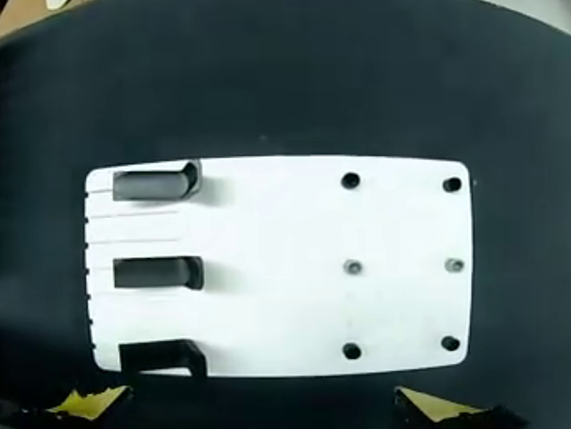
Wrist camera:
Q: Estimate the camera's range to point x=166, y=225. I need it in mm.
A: 242 mm
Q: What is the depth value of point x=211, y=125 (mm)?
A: 258 mm
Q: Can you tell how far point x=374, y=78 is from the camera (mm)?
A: 264 mm
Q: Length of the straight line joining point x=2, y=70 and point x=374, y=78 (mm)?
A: 375 mm
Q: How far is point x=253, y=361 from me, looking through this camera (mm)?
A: 236 mm
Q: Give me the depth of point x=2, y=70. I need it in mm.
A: 265 mm
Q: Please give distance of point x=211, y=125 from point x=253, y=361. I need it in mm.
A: 179 mm
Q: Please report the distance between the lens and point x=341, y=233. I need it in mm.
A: 244 mm
